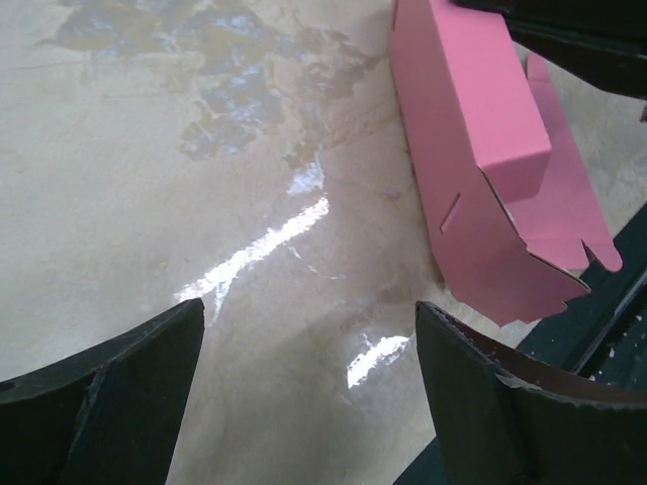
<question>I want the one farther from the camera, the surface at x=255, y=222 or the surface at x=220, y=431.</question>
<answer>The surface at x=255, y=222.</answer>
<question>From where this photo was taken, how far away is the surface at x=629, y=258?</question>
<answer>25.4 centimeters.</answer>
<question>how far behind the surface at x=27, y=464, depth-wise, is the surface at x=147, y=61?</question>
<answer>14.1 centimeters.</answer>
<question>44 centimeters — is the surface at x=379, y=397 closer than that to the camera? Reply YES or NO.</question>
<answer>YES.</answer>
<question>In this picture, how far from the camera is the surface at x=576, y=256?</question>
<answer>23.8 centimeters.</answer>
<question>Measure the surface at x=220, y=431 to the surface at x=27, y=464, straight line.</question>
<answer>11.2 centimeters.</answer>
